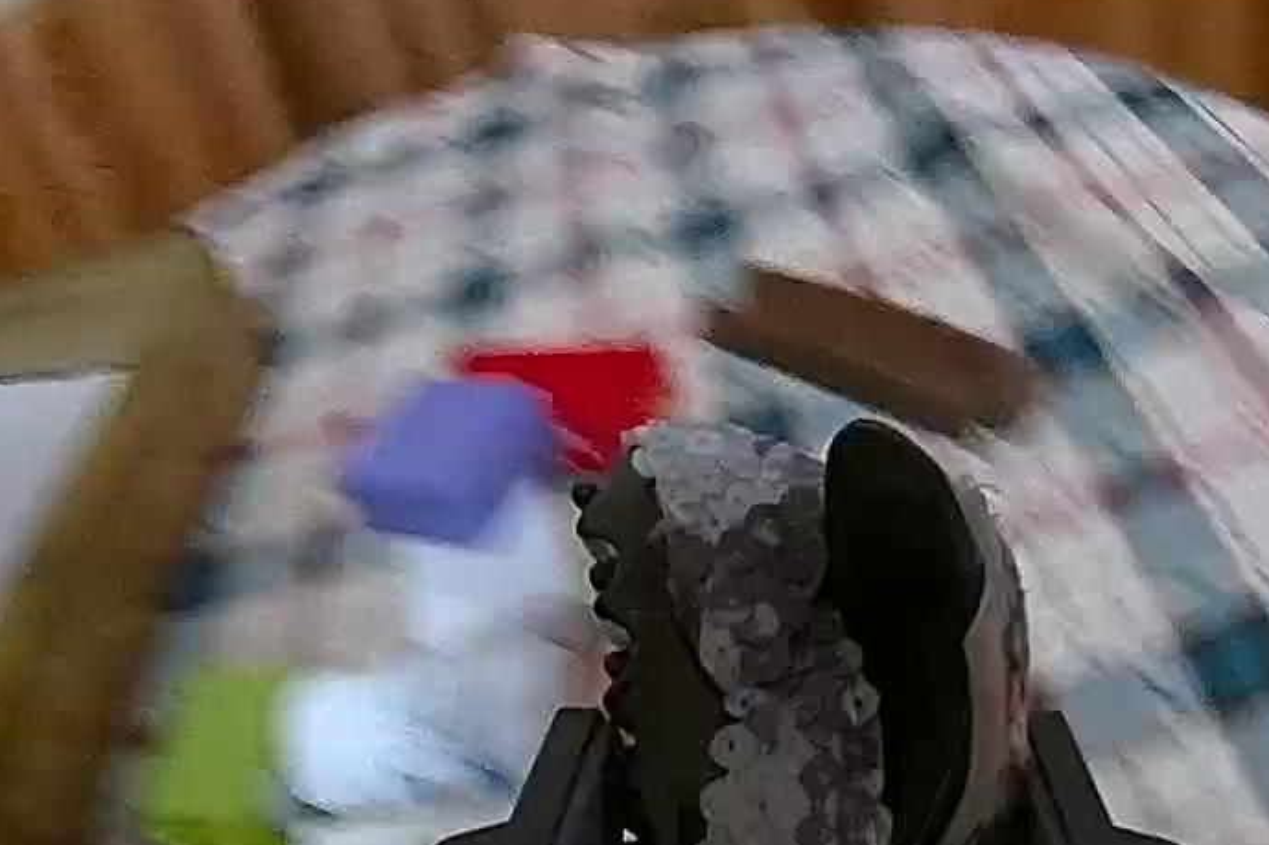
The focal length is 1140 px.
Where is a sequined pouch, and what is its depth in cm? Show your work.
Pixel: (789, 707)
Endpoints: (609, 742), (1025, 729)
Span in the image = sqrt((1025 - 609)**2 + (742 - 729)**2) = 416 px
Real span ~ 4.0 cm
Distance = focal length * real span / span in the image = 1140 * 4.0 / 416 = 11.0 cm
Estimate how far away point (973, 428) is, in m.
0.269
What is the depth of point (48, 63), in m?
0.552
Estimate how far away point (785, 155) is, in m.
0.389
